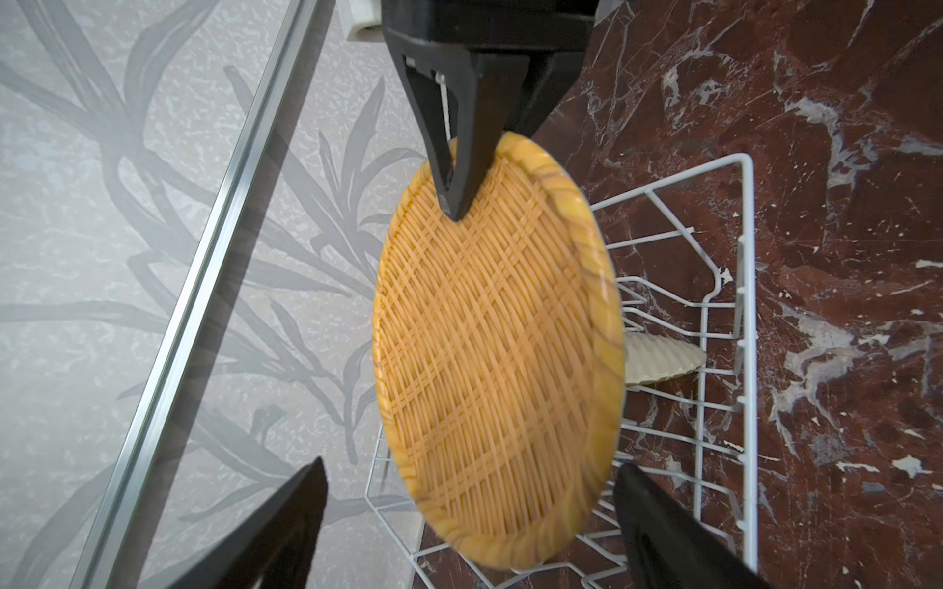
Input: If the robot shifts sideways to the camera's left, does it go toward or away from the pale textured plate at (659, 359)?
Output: away from
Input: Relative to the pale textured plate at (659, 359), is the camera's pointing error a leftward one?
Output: yes
